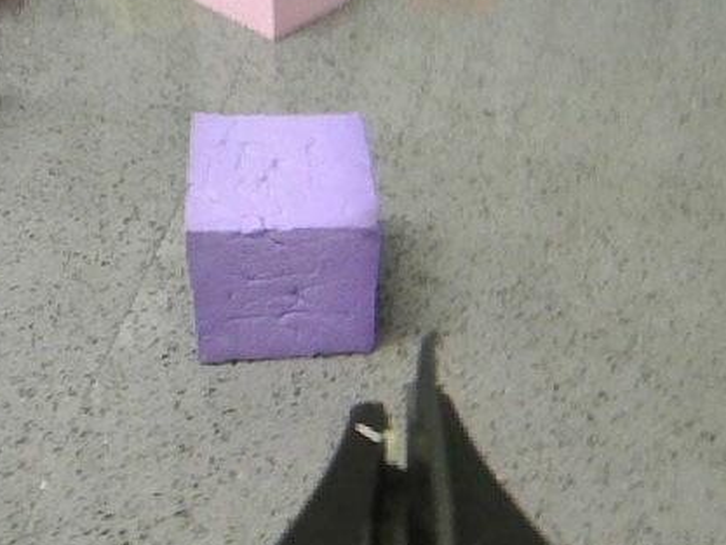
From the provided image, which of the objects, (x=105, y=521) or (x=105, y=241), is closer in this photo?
(x=105, y=521)

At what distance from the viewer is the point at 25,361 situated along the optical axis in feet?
0.953

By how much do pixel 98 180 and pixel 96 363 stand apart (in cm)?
9.9

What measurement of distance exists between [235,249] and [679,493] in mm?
153

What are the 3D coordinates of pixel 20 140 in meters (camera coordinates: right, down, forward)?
(-0.149, -0.058, 0.376)

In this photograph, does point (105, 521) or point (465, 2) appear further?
point (465, 2)

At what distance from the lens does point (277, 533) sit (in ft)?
0.820

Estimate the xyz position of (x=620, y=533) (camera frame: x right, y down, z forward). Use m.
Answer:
(0.075, 0.076, 0.252)

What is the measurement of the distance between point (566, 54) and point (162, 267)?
0.247m

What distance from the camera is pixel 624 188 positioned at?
0.367 metres

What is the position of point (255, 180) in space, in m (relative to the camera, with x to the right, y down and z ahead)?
(-0.034, -0.029, 0.269)

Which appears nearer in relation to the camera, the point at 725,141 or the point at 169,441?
the point at 169,441

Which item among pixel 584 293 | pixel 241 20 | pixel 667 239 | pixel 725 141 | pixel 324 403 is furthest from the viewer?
pixel 241 20

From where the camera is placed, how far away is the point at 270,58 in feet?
1.417

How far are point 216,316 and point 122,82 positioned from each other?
0.184m

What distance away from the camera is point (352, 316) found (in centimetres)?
28.4

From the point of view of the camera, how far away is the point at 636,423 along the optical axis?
28.0 cm

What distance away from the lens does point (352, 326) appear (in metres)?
0.287

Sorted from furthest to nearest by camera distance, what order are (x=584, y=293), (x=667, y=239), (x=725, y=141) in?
(x=725, y=141) > (x=667, y=239) > (x=584, y=293)

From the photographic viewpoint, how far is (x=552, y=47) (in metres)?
0.450

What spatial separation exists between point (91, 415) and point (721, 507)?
0.640ft

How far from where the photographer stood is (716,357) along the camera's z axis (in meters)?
0.301

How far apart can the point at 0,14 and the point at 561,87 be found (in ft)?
0.959
